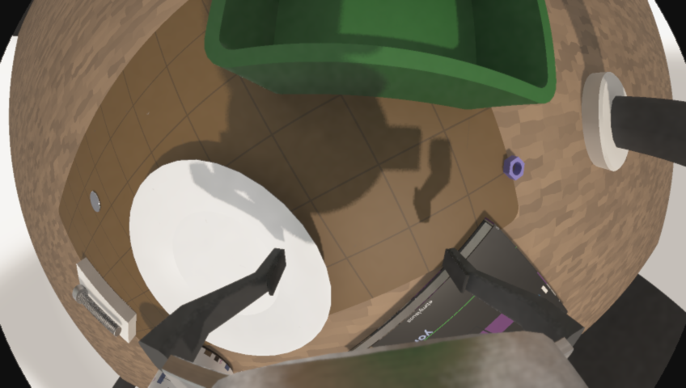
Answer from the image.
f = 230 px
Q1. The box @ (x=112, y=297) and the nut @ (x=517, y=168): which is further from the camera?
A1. The box.

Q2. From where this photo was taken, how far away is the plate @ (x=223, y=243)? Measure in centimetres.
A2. 12.7 cm.

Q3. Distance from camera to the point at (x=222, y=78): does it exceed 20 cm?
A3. No.

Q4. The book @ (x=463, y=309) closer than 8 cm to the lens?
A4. No.

